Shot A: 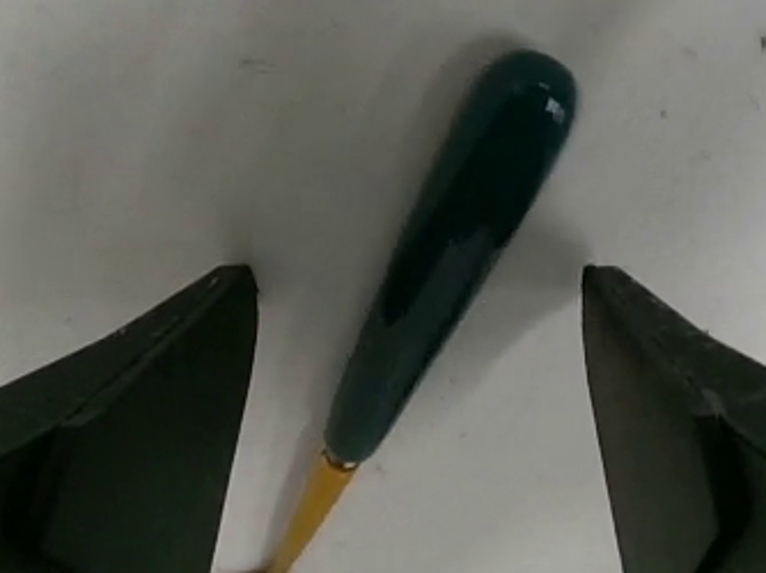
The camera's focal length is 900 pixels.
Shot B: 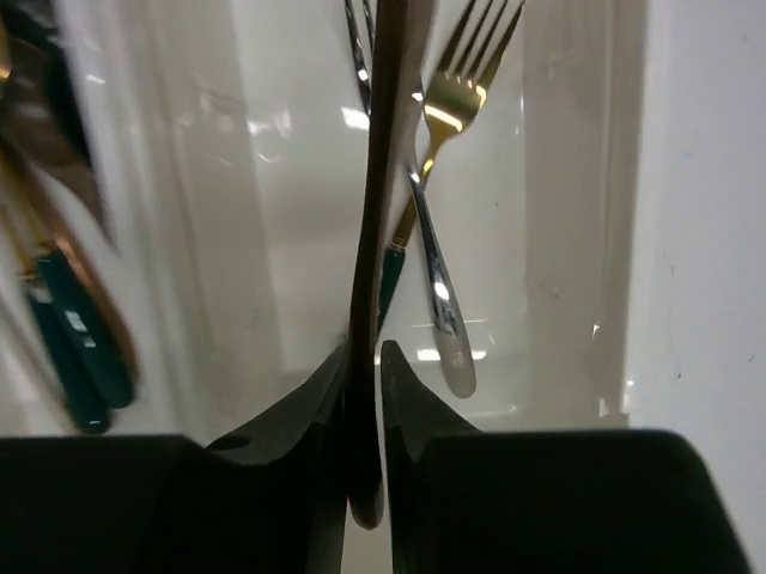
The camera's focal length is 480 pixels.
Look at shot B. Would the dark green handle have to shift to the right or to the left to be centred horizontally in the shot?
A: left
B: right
B
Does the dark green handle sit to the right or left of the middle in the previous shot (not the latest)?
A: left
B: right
B
